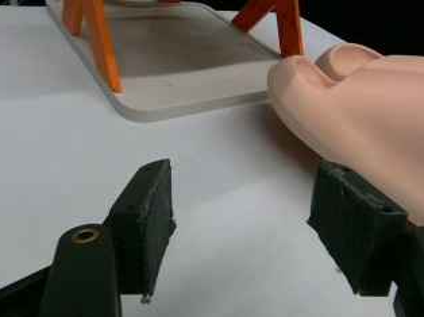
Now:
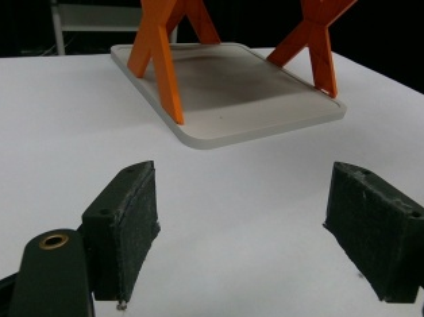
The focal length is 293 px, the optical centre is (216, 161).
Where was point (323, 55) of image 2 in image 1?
[290, 19]
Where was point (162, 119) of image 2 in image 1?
[99, 86]
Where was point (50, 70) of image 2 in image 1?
out of view
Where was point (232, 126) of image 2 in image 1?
[181, 95]
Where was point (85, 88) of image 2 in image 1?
[7, 45]
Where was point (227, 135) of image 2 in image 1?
[173, 106]
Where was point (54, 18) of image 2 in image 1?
out of view
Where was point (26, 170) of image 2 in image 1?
out of view
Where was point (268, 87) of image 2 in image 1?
[229, 52]
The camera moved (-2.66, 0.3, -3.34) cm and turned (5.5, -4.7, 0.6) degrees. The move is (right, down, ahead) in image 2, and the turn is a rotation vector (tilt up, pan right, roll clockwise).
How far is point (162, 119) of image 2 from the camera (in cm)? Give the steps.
Match in image 1: (99, 86)
Lens distortion: small
Corrected for the turn = (99, 86) rotated by (-5.5, 4.7, -0.6) degrees = (127, 118)
Parallax in x = 127 - 162 = -35 px
Pixels from centre = 127 - 216 = -89 px
Depth = (focal length * move right - pixels from centre * move ahead) / parallax = (293 * (-2.66) - (-89) * (-3.34)) / (-35) = (-779.38 - 297.26) / (-35) = -1076.64 / (-35) = 30.8 cm
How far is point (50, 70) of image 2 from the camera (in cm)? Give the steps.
Match in image 1: out of view, so can't triangulate
Depth: about 35.9 cm
